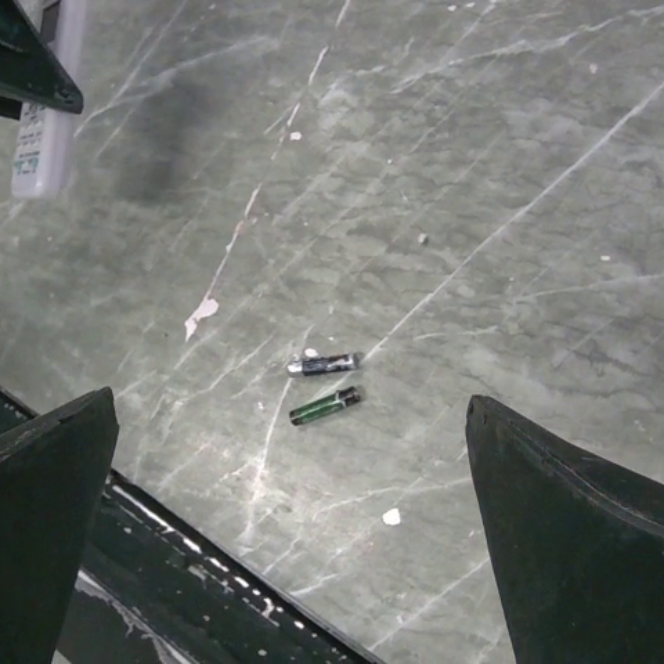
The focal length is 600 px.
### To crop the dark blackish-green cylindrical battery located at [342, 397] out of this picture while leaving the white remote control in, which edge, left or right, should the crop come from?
right

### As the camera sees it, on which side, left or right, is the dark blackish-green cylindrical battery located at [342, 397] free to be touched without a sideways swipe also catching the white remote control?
right

